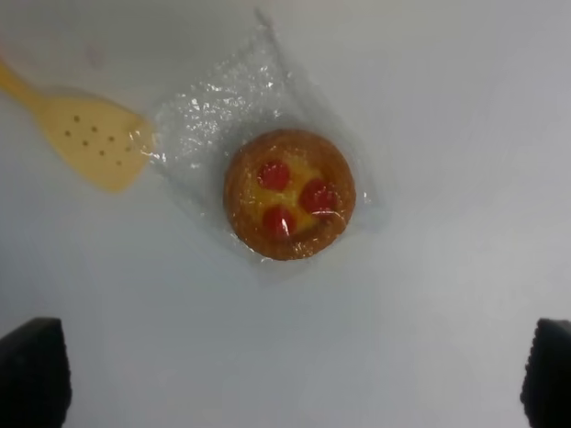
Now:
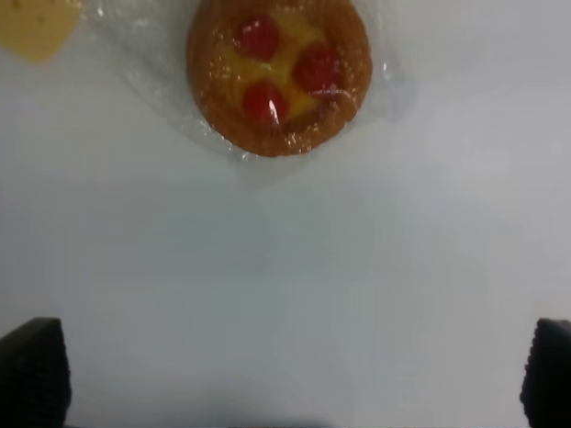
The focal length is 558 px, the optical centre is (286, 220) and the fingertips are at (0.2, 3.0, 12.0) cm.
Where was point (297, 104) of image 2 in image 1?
[302, 221]
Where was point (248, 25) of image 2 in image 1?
[268, 167]
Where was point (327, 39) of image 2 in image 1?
[323, 176]
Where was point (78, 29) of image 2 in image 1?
[146, 170]
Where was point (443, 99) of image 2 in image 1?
[410, 218]
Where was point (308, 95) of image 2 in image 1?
[310, 214]
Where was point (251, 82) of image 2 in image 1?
[269, 206]
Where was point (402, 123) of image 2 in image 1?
[381, 235]
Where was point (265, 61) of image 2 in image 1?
[279, 192]
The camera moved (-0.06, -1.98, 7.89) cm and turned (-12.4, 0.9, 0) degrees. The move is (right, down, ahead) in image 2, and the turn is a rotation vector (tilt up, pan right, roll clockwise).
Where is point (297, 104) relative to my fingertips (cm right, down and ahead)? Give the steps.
Same point in image 1: (302, 221)
Lens distortion: small
Without the rotation = (302, 221) rotated by (12.4, -0.9, 0) degrees = (293, 98)
Disparity in y = 98 − 104 = -6 px, too small to triangulate
Estimated depth ≈ 21.8 cm
Right of the camera = (x − centre x) × depth ÷ focal length = (297 − 286) × 21.8 ÷ 558 = 0.4 cm
Down from the camera = (y − centre y) × depth ÷ focal length = (104 − 220) × 21.8 ÷ 558 = -4.5 cm
Offset = (right, down, depth) − fingertips = (0.4, -4.5, 21.8) − (0.2, 3.0, 12.0) = (0.2, -7.5, 9.8) cm
Between the fingers? no
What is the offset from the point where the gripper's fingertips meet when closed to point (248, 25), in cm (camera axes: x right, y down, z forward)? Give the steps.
Same point in image 1: (268, 167)
Lens distortion: small, but the parallax is too slight for a reliable depth
Estimated depth ≈ 20.9 cm
Right of the camera = (x − centre x) × depth ÷ focal length = (248 − 286) × 20.9 ÷ 558 = -1.4 cm
Down from the camera = (y − centre y) × depth ÷ focal length = (25 − 220) × 20.9 ÷ 558 = -7.3 cm
Offset = (right, down, depth) − fingertips = (-1.4, -7.3, 20.9) − (0.2, 3.0, 12.0) = (-1.6, -10.3, 8.9) cm
Between the fingers? no
